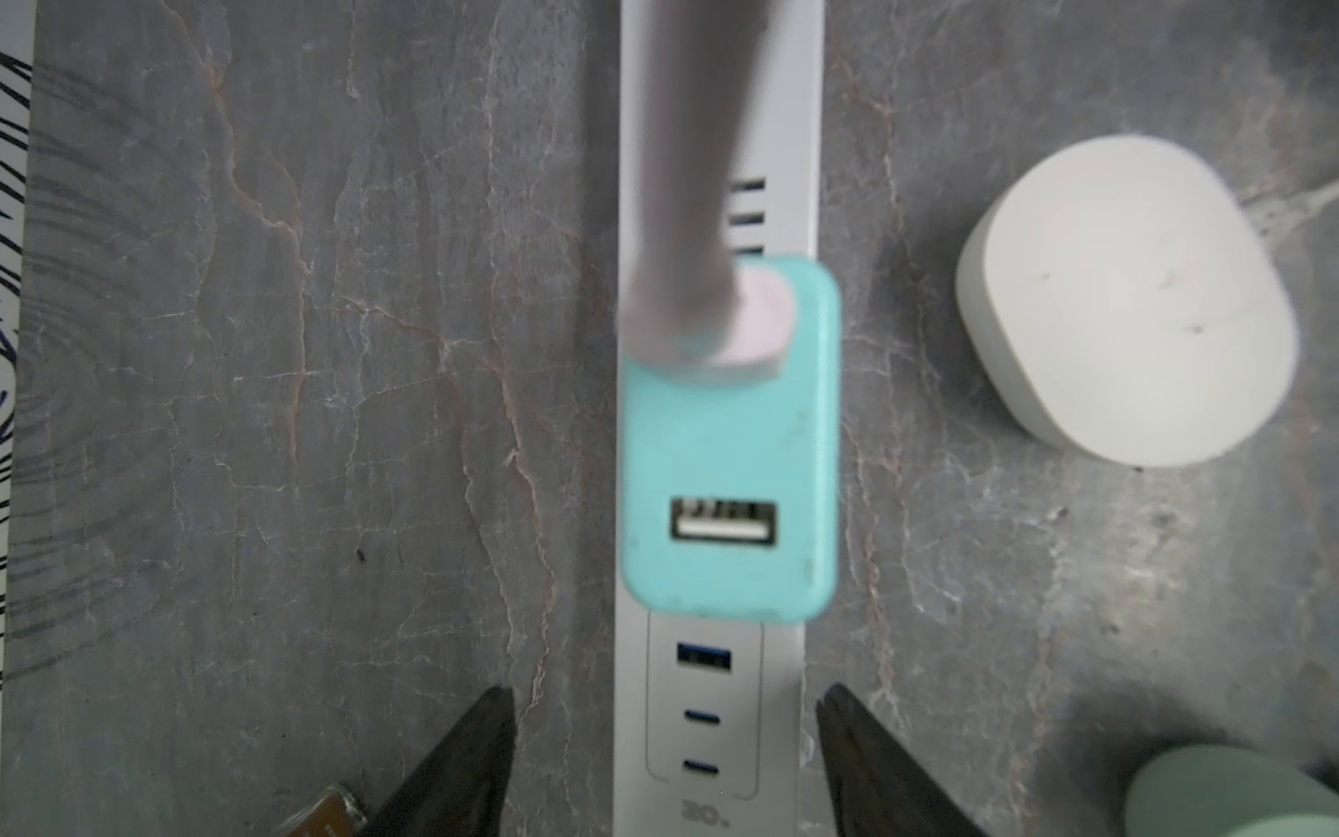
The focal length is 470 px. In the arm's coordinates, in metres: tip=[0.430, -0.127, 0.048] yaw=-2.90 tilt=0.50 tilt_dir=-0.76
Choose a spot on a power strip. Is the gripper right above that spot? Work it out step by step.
Power strip: pixel (708, 678)
Going straight down, the gripper lands at: (679, 660)
Error right in the picture ≈ 0.007 m
Error up in the picture ≈ -0.003 m
Picture right, in the arm's axes = (cos(yaw), sin(yaw)) = (cos(-2.90), sin(-2.90)) = (-0.971, -0.239)
Picture up, in the arm's axes = (-sin(yaw), cos(yaw)) = (0.239, -0.971)
Move = error right · picture right + error up · picture up = 0.007 · (-0.971, -0.239) + (-0.003) · (0.239, -0.971) = (-0.008, 0.001) m
Goal = tip + move = (0.430, -0.127) + (-0.008, 0.001) = (0.422, -0.126) m
Distance to move = √((-0.008)² + 0.001²) = 0.008 m
Lined up (within 0.02 m)? 0.008 < 0.02, so yes
